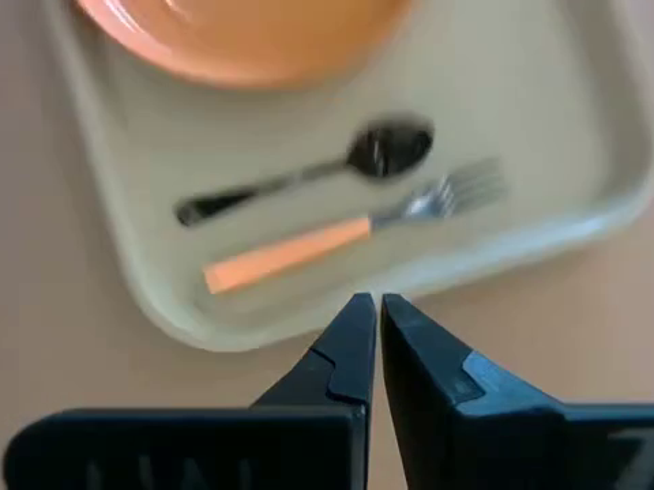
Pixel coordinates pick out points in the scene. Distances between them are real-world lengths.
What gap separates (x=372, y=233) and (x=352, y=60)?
115 mm

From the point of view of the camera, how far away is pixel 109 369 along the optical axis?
0.298 metres

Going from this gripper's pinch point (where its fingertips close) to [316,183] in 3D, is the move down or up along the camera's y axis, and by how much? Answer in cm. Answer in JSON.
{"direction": "up", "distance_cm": 5.9}

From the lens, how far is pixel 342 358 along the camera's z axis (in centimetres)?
7.0

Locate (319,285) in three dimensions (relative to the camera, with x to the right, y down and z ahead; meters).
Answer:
(-0.005, 0.027, 0.296)

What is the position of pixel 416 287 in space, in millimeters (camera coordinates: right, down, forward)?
(59, 28, 290)

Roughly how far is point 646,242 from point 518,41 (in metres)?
0.168

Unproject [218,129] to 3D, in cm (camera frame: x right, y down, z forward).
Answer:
(-7.3, -7.8, 30.1)

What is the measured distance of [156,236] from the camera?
0.299 meters

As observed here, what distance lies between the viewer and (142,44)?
28.3 cm

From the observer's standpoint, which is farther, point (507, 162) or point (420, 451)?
point (507, 162)

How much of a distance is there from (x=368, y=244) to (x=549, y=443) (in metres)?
0.258

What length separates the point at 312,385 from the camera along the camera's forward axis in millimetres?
62

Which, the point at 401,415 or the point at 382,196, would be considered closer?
the point at 401,415

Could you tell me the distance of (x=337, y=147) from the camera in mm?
296

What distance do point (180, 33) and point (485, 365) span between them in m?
0.311

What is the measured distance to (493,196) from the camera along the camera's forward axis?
0.972ft

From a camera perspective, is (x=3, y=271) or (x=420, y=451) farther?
(x=3, y=271)

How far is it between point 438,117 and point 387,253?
0.100 m

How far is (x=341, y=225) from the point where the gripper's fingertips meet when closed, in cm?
18.6

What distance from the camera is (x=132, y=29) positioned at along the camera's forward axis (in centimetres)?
28.5

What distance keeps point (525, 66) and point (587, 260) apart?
14.2cm

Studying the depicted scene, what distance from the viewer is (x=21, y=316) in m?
0.304

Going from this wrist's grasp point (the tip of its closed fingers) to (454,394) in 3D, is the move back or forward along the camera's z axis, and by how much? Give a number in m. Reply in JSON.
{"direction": "back", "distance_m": 0.048}

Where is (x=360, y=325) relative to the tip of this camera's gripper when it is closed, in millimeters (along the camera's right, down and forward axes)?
(-9, -2, -25)
